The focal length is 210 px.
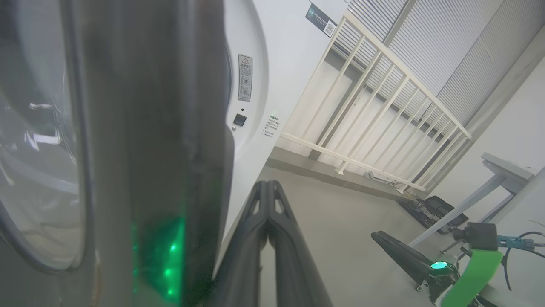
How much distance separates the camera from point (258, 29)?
0.337 meters

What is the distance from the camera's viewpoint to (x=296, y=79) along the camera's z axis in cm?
38.4
